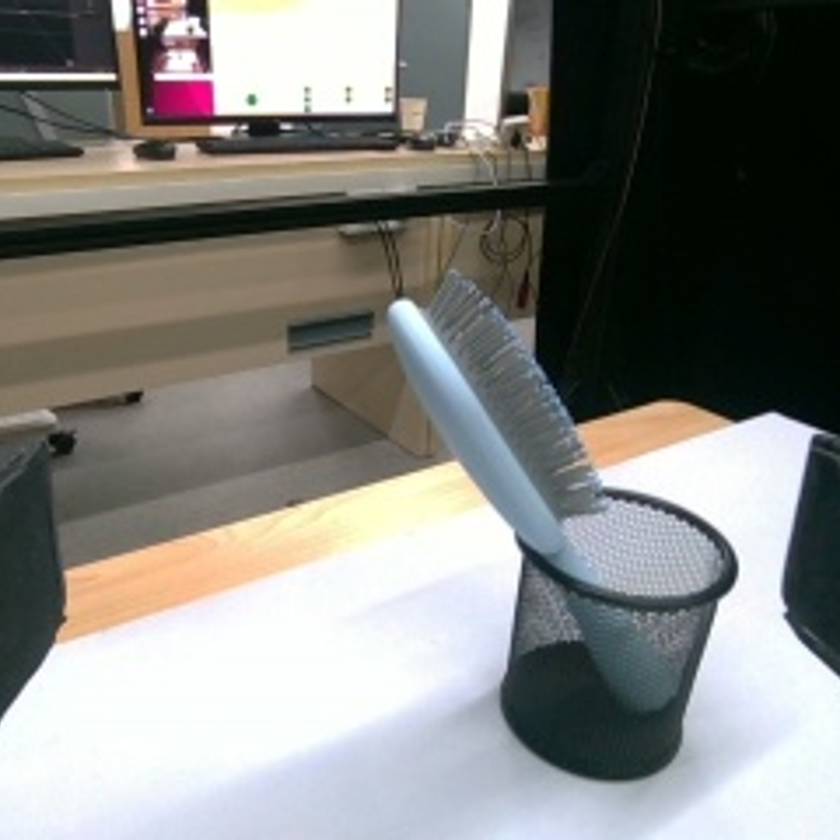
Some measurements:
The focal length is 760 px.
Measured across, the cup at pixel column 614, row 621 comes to 8 centimetres.
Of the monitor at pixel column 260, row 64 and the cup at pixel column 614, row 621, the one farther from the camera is the monitor.
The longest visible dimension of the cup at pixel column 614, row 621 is 13 centimetres.
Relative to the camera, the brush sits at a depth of 26 centimetres.
